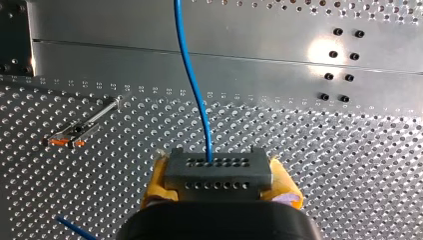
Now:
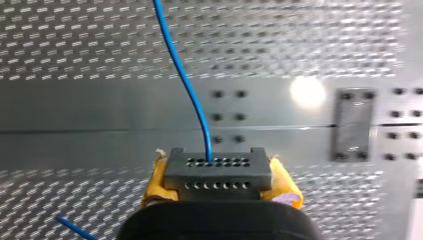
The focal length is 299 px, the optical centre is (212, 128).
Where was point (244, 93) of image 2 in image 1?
[363, 33]
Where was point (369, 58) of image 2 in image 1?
out of view
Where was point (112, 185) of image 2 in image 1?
[223, 109]
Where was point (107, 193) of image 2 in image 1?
[218, 116]
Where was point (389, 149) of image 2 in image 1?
out of view
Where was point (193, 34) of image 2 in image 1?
out of view
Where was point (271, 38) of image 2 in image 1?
out of view
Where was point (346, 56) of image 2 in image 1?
out of view
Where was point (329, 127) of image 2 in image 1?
out of view
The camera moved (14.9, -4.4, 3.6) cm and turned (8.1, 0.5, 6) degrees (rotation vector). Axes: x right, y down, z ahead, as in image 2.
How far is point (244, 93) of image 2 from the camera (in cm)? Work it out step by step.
Match in image 1: (363, 33)
Lens distortion: small
Corrected for the turn = (363, 33) rotated by (-8.1, -0.5, -6) degrees = (346, 64)
Shift in x = 346 - 244 = 102 px
Pixels from centre = 346 - 212 = 134 px
Depth = (focal length * move right - pixels from centre * move ahead) / shift = (299 * 14.9 - 134 * 3.6) / 102 = (4455.1 - 482.4) / 102 = 3972.7 / 102 = 38.9 cm
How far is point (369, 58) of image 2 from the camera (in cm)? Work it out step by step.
Match in image 1: out of view, so can't triangulate
Estimated depth: about 39.3 cm
